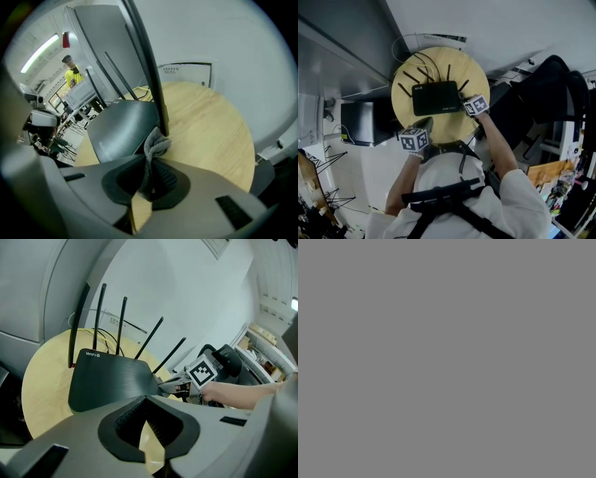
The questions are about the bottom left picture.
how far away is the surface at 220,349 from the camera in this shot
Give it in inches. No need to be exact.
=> About 24 inches from the camera.
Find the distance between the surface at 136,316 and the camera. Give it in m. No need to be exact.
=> Its depth is about 0.49 metres.
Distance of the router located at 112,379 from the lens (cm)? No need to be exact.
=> It's 20 centimetres away.
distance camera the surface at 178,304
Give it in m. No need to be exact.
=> Depth: 0.49 metres.
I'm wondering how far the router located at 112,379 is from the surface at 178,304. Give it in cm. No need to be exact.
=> About 59 centimetres, straight-line.
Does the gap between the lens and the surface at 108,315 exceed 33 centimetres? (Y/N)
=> Y.
